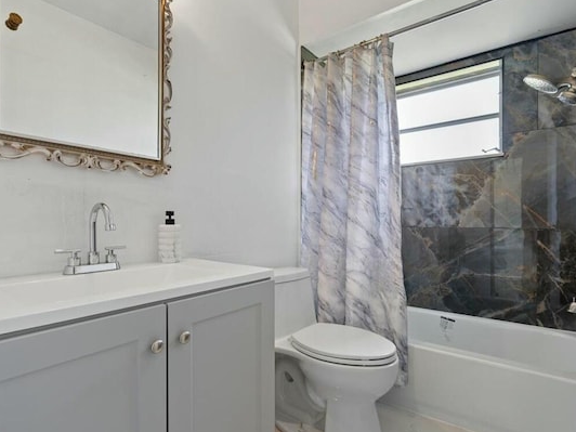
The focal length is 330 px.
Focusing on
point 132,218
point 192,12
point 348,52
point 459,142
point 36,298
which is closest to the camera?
point 36,298

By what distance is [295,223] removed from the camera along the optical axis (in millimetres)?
2119

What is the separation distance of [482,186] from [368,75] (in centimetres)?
112

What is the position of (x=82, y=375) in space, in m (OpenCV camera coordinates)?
(-0.42, 0.33, 0.68)

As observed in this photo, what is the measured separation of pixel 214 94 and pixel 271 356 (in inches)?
48.4

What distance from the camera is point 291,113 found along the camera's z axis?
6.93 ft

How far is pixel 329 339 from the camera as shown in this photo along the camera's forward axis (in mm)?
1555

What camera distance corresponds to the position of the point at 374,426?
1421 millimetres

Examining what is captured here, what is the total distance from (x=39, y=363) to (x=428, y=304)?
2.37 meters

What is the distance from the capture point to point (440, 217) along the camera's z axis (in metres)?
2.37

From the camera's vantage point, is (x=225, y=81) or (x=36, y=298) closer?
(x=36, y=298)

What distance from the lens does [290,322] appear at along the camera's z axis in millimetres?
1715

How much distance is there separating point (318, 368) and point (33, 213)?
119 centimetres

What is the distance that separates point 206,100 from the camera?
1578mm

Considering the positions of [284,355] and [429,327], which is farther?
[429,327]

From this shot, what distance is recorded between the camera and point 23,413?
2.01ft

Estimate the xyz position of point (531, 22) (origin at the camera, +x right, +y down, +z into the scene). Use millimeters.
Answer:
(1427, -1136, 1861)

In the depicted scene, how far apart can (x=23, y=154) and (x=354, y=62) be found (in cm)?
166

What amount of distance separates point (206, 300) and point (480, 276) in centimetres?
203

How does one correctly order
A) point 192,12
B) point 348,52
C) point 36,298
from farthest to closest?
point 348,52 → point 192,12 → point 36,298

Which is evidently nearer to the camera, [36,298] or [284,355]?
[36,298]

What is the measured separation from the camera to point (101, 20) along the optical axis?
4.01 feet

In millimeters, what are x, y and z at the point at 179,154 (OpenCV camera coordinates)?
(-477, -272, 1461)
